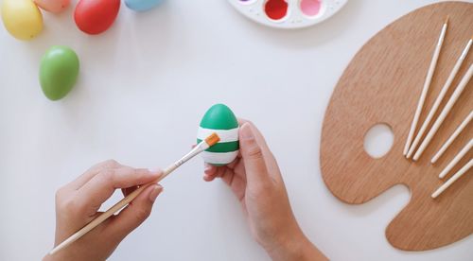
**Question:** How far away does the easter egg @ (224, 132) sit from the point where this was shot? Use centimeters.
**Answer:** 63.9 cm

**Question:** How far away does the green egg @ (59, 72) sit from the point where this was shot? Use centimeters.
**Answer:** 71.3 cm

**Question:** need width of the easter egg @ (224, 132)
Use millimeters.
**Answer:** 39 mm

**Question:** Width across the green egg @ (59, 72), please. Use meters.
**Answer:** 0.040 m

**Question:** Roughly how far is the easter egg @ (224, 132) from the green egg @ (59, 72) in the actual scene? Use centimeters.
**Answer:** 20.1 cm

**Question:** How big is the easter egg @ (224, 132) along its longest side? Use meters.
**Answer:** 0.058 m

